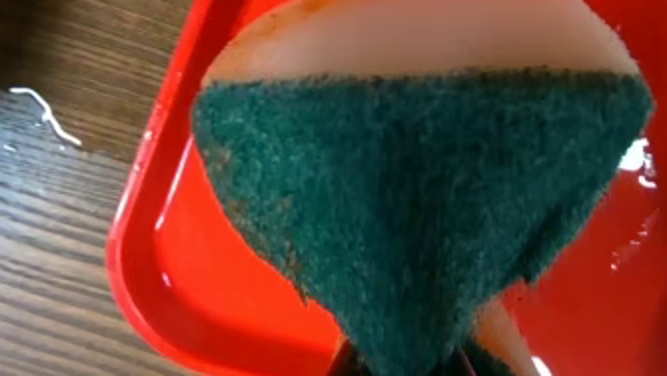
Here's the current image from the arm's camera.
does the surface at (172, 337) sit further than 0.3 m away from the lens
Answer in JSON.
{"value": false}

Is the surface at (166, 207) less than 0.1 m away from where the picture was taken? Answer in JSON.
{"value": false}

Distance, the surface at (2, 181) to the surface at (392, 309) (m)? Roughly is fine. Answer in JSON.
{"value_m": 0.18}

